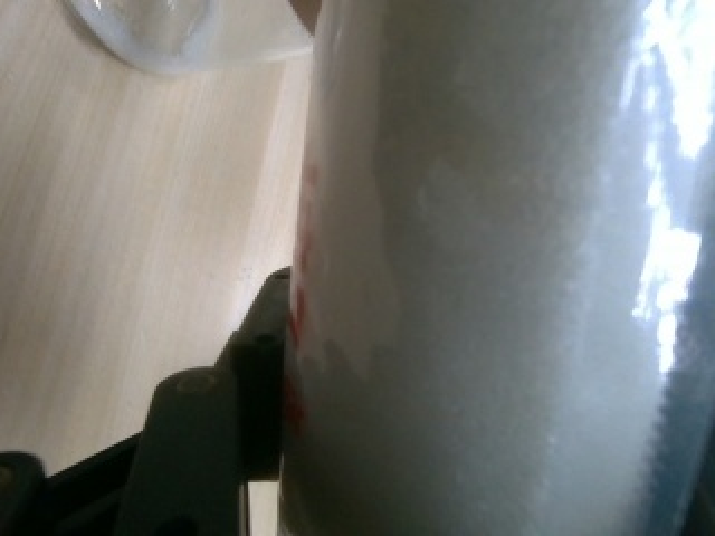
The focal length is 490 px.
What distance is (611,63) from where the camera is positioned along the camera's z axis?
4.8 centimetres

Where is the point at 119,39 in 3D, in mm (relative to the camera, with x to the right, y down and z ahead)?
(-82, -79, 169)

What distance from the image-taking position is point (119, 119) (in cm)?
17.2

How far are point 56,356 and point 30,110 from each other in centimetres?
7.7

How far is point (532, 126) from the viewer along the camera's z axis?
5.1 centimetres

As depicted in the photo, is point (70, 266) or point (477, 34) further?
point (70, 266)

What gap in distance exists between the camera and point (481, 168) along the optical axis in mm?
53

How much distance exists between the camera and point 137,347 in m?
0.19

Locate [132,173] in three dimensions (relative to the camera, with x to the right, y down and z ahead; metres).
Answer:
(-0.082, -0.035, 0.179)

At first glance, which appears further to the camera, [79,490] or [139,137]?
[139,137]

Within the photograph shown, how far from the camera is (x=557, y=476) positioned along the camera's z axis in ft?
0.18

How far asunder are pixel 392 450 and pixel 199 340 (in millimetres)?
175

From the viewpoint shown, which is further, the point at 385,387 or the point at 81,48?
the point at 81,48

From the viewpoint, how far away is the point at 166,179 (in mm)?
193

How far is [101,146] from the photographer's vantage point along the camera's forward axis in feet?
0.55

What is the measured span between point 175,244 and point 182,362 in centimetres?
5.1

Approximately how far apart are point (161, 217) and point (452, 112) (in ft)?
0.54

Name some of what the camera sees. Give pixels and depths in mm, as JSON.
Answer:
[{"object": "bag", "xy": [517, 278], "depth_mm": 53}]
